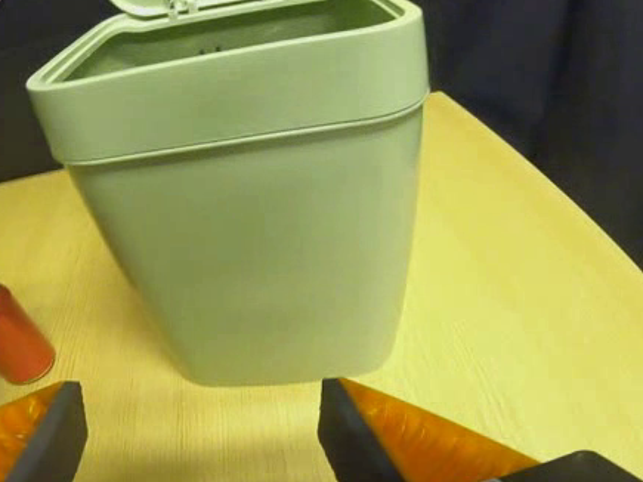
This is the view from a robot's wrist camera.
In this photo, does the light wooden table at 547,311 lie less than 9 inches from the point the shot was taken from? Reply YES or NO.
NO

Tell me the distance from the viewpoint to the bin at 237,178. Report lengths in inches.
about 8.4 inches

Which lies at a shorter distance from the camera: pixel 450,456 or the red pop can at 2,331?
pixel 450,456

